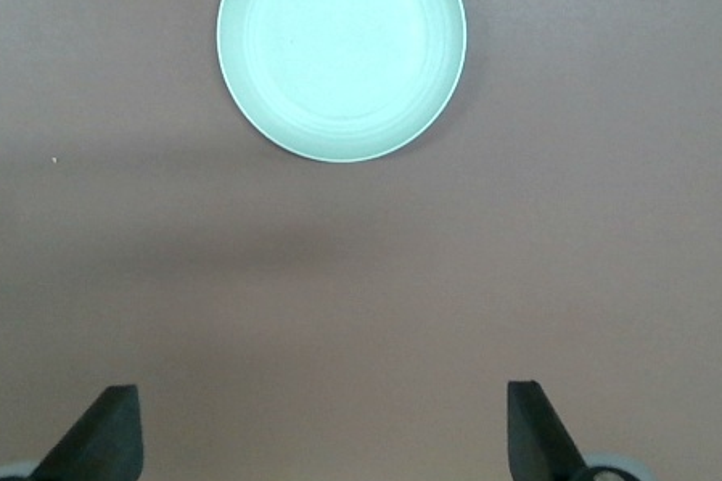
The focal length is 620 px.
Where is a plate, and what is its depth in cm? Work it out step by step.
Location: (341, 15)
Endpoints: (217, 35), (465, 35)
Size in pixels = 465 − 217 = 248 px
True size ≈ 22.2 cm
Distance = focal length × true size ÷ size in pixels = 620 × 22.2 ÷ 248 = 55.5 cm
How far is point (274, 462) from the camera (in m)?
0.661
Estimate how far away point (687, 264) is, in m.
0.603
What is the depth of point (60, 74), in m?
0.597
